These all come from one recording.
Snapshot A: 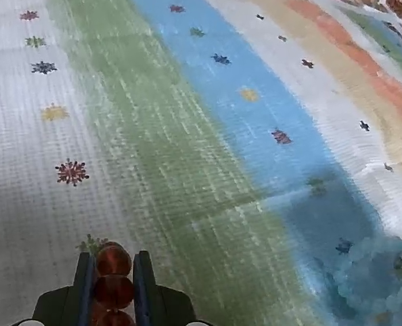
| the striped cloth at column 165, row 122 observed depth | 294 mm |
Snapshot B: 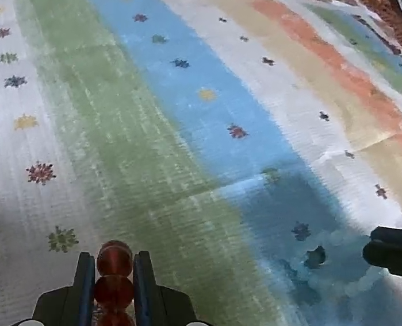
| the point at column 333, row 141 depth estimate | 403 mm |
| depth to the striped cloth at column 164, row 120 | 336 mm |
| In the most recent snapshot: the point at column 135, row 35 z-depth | 432 mm |
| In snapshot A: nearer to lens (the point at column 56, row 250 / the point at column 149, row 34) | the point at column 56, row 250 |
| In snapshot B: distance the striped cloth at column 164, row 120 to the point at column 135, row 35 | 164 mm |
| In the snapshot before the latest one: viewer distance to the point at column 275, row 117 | 347 mm |
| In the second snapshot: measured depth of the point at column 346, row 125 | 439 mm |
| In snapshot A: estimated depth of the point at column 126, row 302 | 111 mm |
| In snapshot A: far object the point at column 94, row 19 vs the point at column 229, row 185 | the point at column 94, row 19 |
